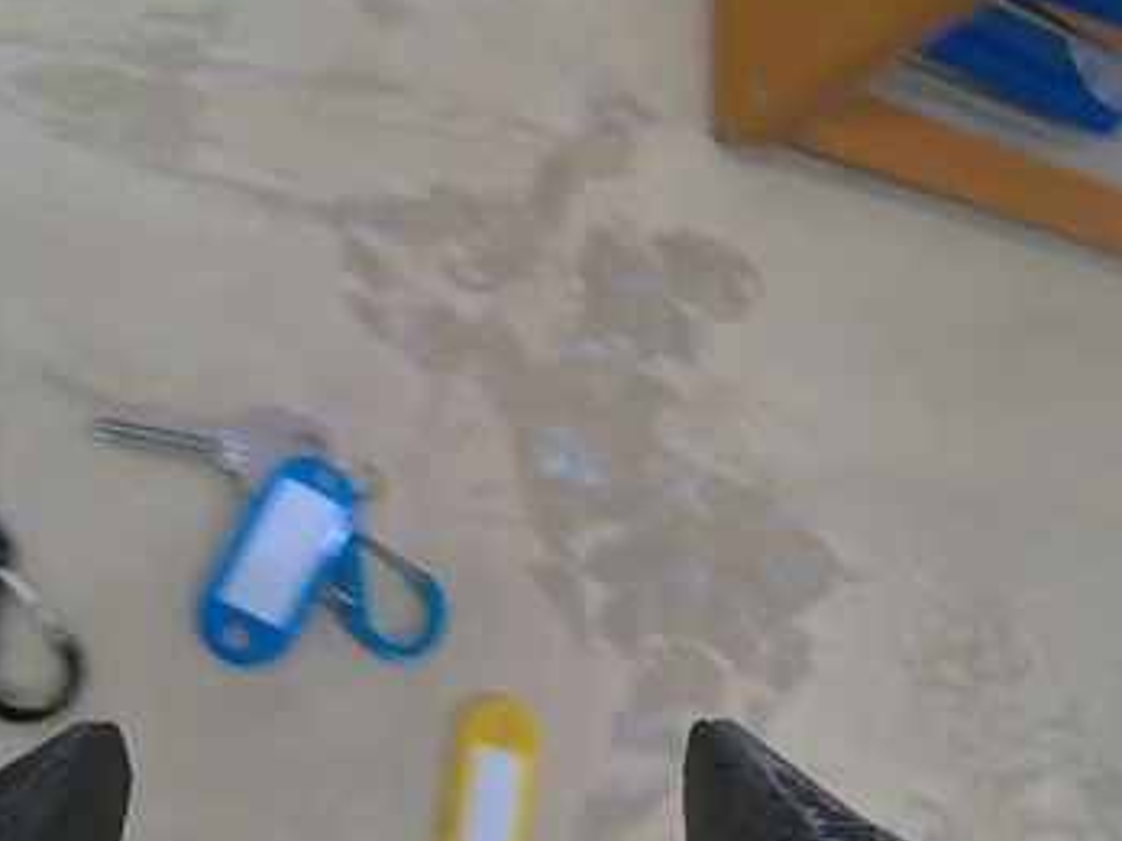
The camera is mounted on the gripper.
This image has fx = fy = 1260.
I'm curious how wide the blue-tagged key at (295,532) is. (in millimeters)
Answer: About 22 millimeters.
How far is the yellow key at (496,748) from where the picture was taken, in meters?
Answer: About 0.30 meters.
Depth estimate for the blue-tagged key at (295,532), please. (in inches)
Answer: About 11 inches.
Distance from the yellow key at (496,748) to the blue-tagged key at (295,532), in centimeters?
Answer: About 7 centimeters.
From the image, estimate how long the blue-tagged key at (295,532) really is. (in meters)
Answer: About 0.05 meters.
